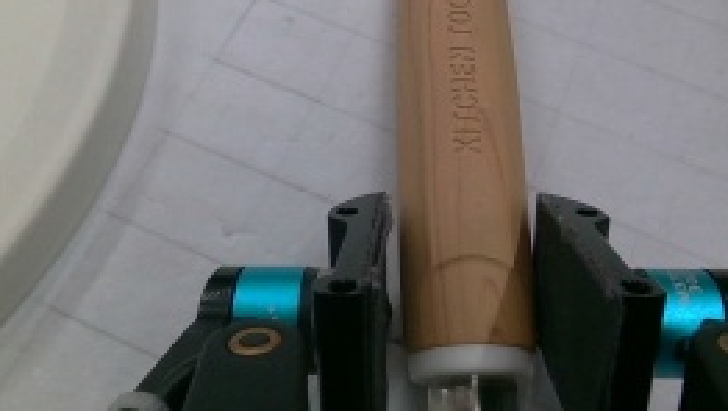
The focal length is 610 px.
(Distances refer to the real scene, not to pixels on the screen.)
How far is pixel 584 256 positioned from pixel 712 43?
0.092 meters

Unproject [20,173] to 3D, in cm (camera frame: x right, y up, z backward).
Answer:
(-6.0, 0.6, -11.0)

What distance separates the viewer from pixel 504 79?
0.098 metres

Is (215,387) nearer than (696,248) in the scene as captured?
Yes

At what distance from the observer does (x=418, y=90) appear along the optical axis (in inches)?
3.87

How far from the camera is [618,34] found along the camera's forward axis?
0.443 feet

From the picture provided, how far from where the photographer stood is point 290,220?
11.7cm

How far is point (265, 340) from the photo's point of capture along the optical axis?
66 mm

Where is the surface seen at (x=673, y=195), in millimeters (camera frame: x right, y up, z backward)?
(64, 2, -120)

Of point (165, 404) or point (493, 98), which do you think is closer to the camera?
point (165, 404)

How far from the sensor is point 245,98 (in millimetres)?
128

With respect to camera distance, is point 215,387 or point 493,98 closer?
point 215,387

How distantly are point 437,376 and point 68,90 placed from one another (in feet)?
0.283

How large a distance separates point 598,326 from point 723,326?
0.014m

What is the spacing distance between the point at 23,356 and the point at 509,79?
0.315ft

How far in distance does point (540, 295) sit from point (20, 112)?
0.320ft

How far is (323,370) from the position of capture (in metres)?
0.072

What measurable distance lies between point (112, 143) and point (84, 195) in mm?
12

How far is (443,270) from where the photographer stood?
8.4 centimetres

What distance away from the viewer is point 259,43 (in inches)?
5.24

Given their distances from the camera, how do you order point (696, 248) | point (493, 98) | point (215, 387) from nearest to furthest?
point (215, 387) < point (493, 98) < point (696, 248)

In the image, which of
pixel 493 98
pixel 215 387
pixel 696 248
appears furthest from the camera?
pixel 696 248

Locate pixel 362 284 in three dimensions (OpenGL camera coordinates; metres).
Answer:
(0.000, -0.009, -0.070)
